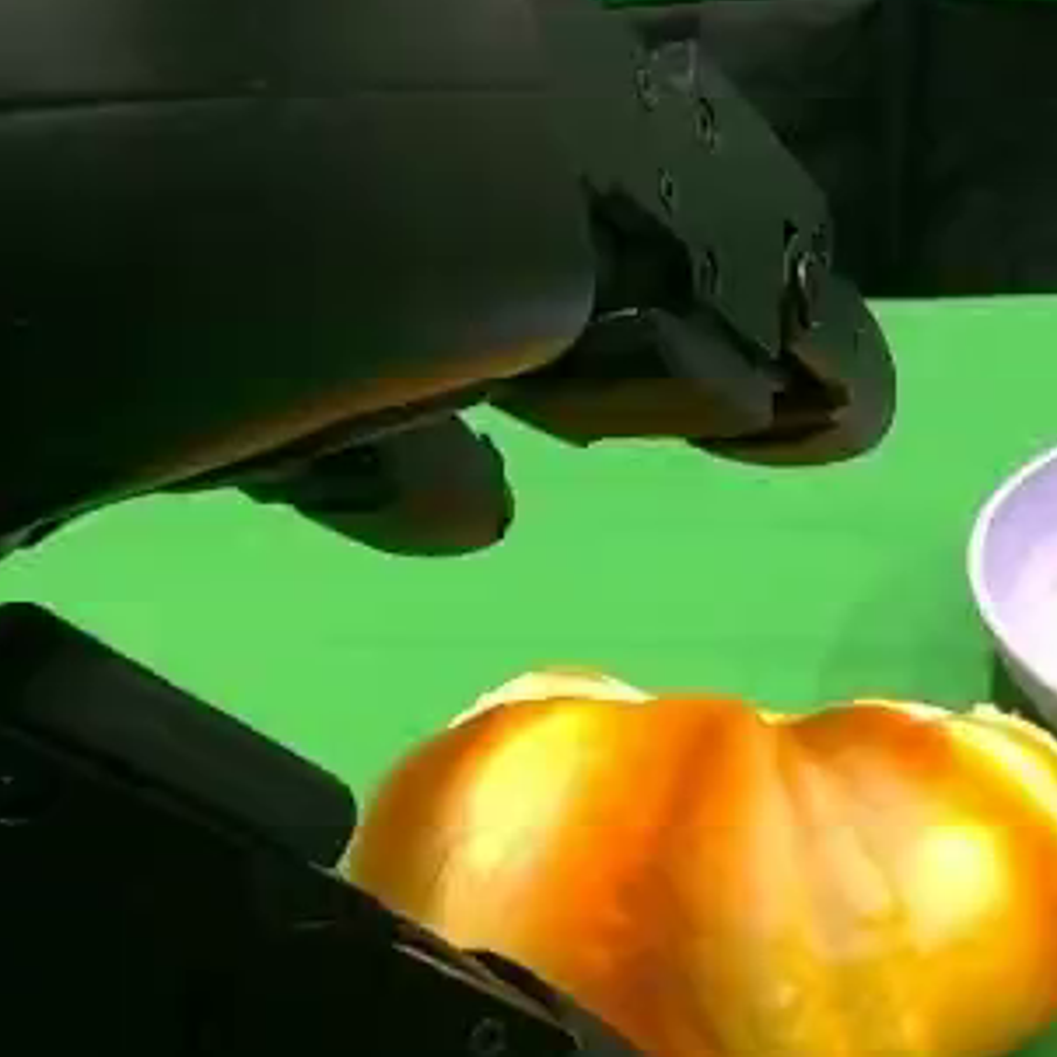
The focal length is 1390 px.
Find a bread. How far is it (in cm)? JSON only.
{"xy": [757, 911], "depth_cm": 15.4}
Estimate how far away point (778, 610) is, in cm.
31.0
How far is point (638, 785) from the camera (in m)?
0.16
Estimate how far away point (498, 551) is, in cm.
35.5
